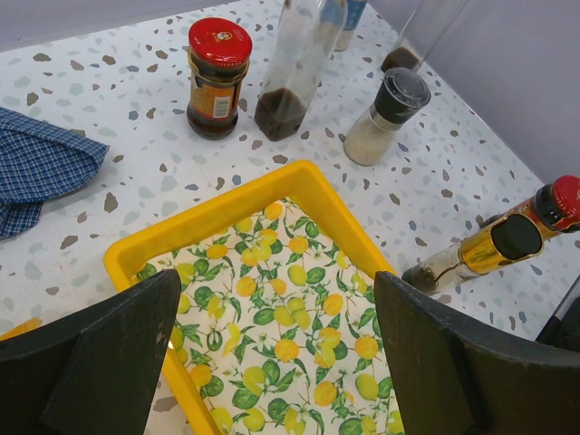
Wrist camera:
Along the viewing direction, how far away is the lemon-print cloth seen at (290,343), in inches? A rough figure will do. 14
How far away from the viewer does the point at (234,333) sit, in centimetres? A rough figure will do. 35
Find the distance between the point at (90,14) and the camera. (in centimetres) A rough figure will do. 50
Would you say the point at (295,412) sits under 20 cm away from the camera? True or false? false
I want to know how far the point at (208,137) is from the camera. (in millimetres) 461
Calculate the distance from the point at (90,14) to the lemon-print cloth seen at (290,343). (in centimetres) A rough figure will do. 53
